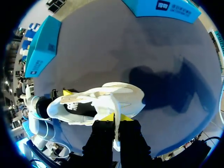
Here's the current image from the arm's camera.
<question>dist the shoe located at (87, 105) to point (164, 96)?</question>
<answer>Close to 8.9 in.</answer>
<question>Measure point (165, 79) to point (127, 42), straight line.</question>
<answer>Close to 6.3 in.</answer>
<question>At what distance from the camera does point (164, 96) appear?</question>
<answer>7.4 in, roughly.</answer>
<question>Not the pixel distance, the real one: how far is point (141, 114) from point (157, 115)?</question>
<answer>Looks like 2.2 in.</answer>
